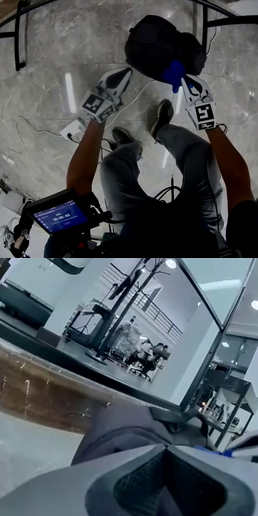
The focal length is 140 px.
> What's the distance to pixel (191, 339) from the camera position (m)? Format: JSON
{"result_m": 0.956}
> I'm trying to tell which is farther from the camera, pixel (239, 323) or pixel (184, 356). Format: JSON
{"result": "pixel (239, 323)"}
> What's the range from the camera to pixel (58, 436) (m)? Format: JSON
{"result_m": 0.713}
> Pixel (237, 315) — depth (m)? Format: JSON
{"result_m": 4.613}
> Is the camera more than 3.2 m away from pixel (233, 351)? Format: JSON
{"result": true}
